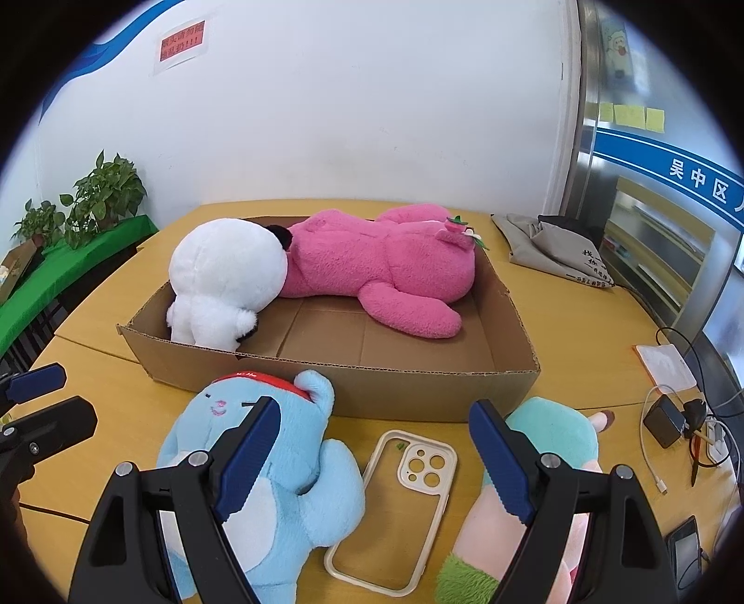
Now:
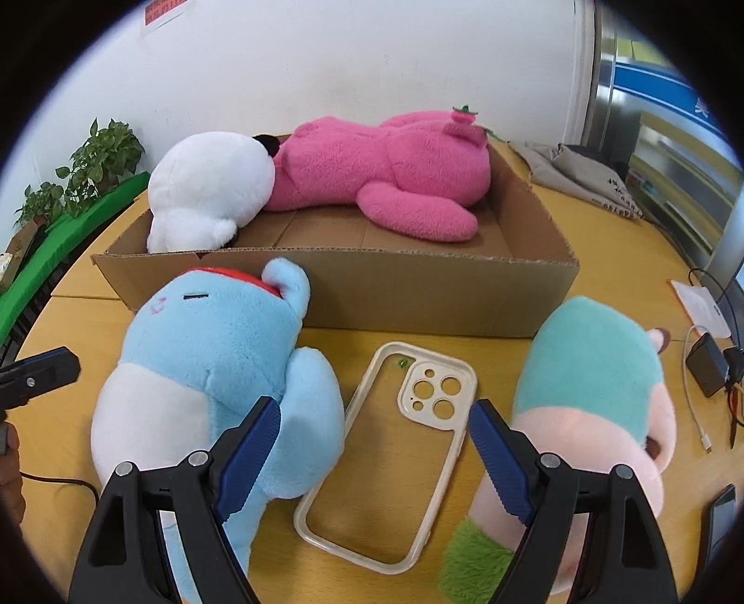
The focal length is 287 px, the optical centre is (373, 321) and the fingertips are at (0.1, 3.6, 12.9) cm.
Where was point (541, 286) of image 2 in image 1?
[508, 388]
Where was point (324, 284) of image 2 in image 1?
[342, 389]
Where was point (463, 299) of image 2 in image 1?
[448, 400]
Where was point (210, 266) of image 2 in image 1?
[252, 372]
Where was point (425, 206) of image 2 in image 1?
[418, 309]
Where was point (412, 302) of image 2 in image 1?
[409, 402]
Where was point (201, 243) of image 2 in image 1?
[226, 333]
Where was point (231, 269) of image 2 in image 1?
[270, 376]
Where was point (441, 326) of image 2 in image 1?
[429, 416]
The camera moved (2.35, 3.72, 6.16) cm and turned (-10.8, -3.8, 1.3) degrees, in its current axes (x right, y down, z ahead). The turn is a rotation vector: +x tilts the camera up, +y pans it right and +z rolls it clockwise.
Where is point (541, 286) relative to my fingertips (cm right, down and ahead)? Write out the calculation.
In image 1: (508, 388)
Lens distortion: too large to triangulate
Depth: about 17.2 cm
Right of the camera: about 11.5 cm
Down from the camera: about -2.4 cm
Offset = (right, down, depth) - fingertips = (11.5, -2.4, 17.2) - (0.1, 3.6, 12.9) = (11.4, -6.0, 4.3) cm
Between the fingers? no
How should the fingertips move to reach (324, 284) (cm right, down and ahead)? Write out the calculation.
In image 1: (342, 389)
Lens distortion: small
With the camera's turn undone = (342, 389) rotated by (10.8, 3.8, -1.3) degrees = (363, 334)
Parallax in y = 334 - 284 = 50 px
Pixels from centre = 334 - 321 = 13 px
Depth = (focal length * move down - pixels from centre * move ahead) / parallax = (287 * 3.72 - 13 * 6.16) / 50 = (1067.64 - 80.08) / 50 = 987.56 / 50 = 19.8 cm
Right of the camera = (x - centre x) * depth / focal length = (324 - 373) * 19.8 / 287 = -3.4 cm
Down from the camera = (y - centre y) * depth / focal length = (284 - 321) * 19.8 / 287 = -2.6 cm
Offset = (right, down, depth) - fingertips = (-3.4, -2.6, 19.8) - (0.1, 3.6, 12.9) = (-3.5, -6.2, 6.9) cm
Between the fingers? no
